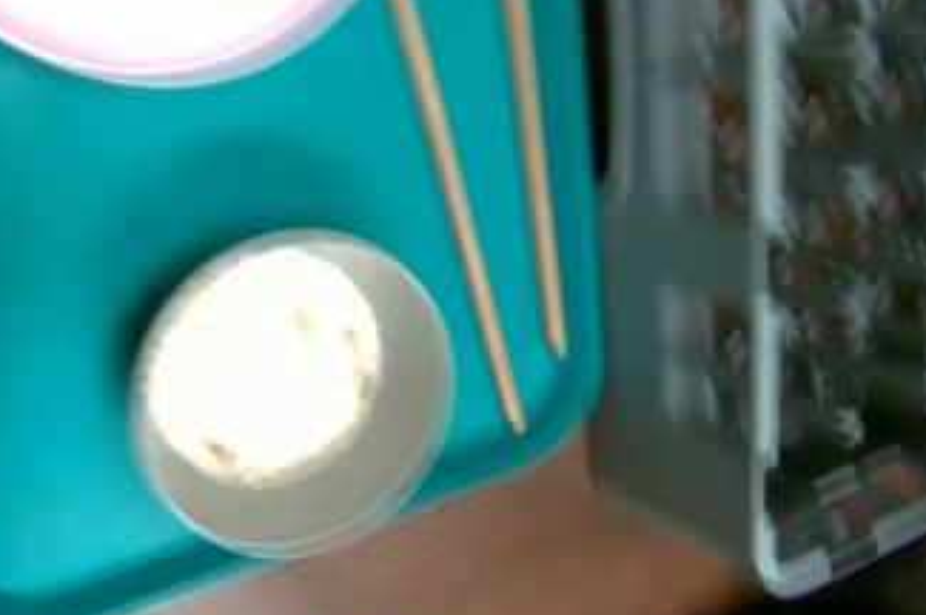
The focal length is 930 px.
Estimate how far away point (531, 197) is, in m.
0.405
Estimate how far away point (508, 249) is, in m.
0.409
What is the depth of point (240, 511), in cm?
35.5
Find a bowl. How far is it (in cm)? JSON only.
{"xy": [292, 516], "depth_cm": 35.9}
